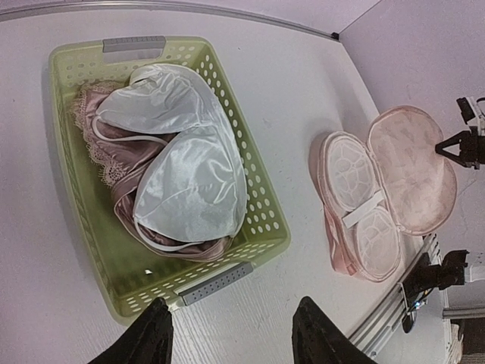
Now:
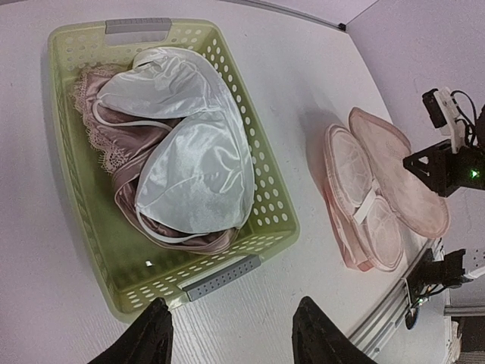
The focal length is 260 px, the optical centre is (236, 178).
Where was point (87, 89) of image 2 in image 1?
[87, 105]
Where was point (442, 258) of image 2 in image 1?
[439, 262]
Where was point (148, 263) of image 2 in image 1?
[147, 271]
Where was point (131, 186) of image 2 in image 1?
[129, 198]
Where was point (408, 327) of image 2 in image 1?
[406, 331]
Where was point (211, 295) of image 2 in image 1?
[206, 300]
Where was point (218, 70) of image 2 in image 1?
[211, 85]
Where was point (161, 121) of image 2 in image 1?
[156, 136]
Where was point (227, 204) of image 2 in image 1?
[221, 214]
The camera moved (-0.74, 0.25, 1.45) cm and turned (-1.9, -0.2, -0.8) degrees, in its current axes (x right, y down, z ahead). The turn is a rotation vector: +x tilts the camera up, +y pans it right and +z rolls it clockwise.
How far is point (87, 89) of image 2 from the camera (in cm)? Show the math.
Same point in image 1: (87, 105)
Lens distortion: too large to triangulate
Depth ≈ 23.3 cm
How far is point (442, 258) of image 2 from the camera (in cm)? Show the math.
Same point in image 1: (439, 262)
Lens distortion: too large to triangulate
Depth ≈ 63.3 cm
